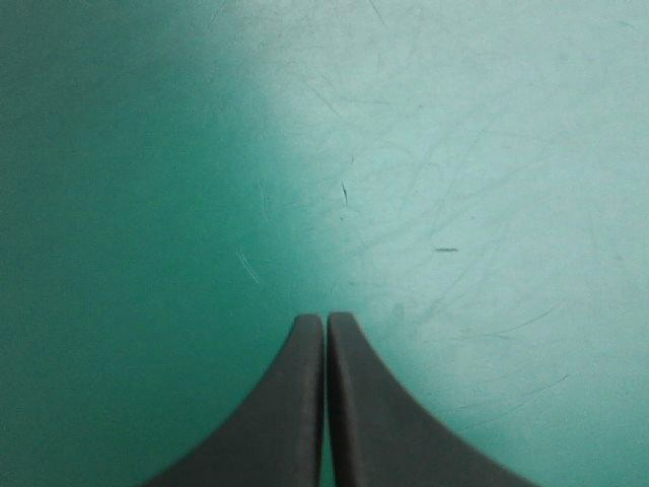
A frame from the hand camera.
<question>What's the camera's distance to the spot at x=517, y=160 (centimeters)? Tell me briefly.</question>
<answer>The spot at x=517, y=160 sits 21.5 cm from the camera.</answer>
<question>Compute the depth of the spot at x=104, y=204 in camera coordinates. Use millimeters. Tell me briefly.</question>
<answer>The spot at x=104, y=204 appears at a camera distance of 227 mm.</answer>
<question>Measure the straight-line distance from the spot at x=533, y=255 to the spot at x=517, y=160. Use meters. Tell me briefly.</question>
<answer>The 3D distance between the spot at x=533, y=255 and the spot at x=517, y=160 comes to 0.041 m.</answer>
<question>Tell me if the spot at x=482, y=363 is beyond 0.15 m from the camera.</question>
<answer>yes</answer>
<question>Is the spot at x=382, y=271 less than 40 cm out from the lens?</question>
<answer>yes</answer>
